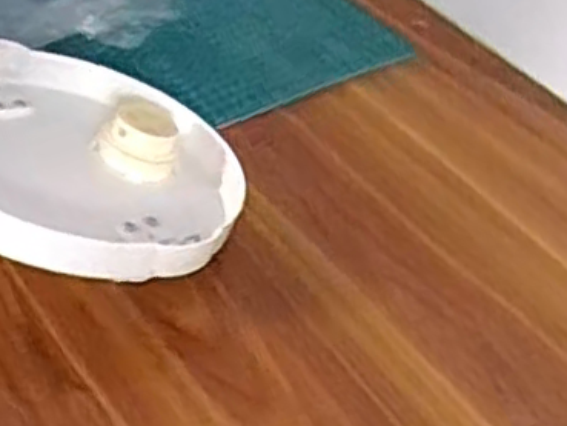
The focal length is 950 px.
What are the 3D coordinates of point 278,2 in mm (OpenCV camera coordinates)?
(-4, -166, 761)

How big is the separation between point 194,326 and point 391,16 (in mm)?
350

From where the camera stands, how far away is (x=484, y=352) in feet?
1.816

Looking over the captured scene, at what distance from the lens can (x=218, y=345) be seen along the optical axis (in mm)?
512

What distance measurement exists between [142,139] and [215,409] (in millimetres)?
177

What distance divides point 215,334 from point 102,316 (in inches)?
2.60

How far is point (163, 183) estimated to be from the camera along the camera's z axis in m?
0.590

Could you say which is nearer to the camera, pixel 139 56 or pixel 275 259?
pixel 275 259

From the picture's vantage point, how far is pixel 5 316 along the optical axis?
1.671 feet

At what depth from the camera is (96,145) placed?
58.7 centimetres

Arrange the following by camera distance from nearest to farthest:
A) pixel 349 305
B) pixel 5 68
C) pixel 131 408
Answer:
pixel 131 408 → pixel 349 305 → pixel 5 68

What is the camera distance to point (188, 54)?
2.342 feet

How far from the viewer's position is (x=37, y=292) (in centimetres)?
52.6

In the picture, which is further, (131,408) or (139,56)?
(139,56)

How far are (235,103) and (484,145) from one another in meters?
0.176

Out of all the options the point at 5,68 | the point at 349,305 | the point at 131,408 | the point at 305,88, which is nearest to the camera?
the point at 131,408

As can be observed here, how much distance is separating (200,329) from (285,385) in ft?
0.183

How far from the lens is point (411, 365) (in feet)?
1.749

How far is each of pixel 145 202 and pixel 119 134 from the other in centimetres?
5.6

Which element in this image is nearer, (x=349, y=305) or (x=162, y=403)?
(x=162, y=403)

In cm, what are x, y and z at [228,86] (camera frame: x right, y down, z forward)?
(-4.1, -9.3, 70.1)

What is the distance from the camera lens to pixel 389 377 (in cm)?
52.2

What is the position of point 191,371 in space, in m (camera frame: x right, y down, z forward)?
(-0.049, 0.084, 0.497)
